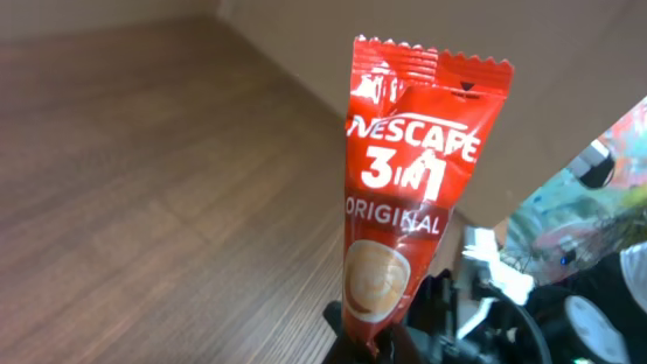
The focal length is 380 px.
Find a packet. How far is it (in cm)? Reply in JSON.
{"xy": [429, 93], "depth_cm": 8.0}
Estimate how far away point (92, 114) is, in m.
0.50
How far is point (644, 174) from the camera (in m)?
1.58
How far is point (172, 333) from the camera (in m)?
0.39
